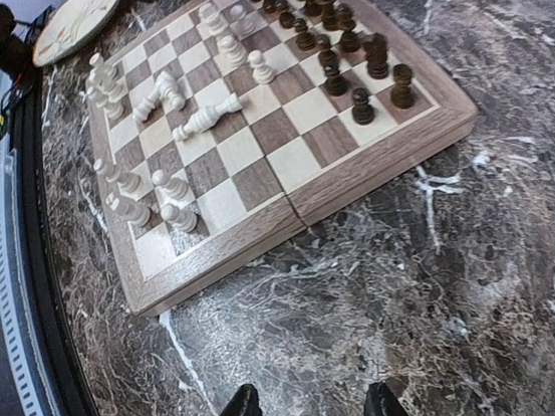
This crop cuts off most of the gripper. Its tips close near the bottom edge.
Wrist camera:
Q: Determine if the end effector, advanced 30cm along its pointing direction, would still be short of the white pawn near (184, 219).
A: no
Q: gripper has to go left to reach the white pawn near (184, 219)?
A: yes
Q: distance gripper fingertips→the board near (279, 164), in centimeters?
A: 16.5
